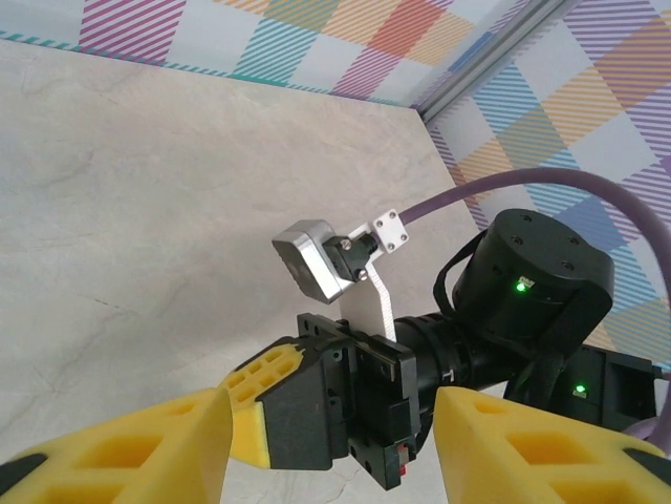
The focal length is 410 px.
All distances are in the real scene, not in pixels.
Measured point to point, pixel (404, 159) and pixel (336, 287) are 49.1 cm apart.
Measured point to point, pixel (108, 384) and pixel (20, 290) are 9.0 cm apart.
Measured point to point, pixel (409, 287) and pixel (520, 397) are 29.3 cm apart.
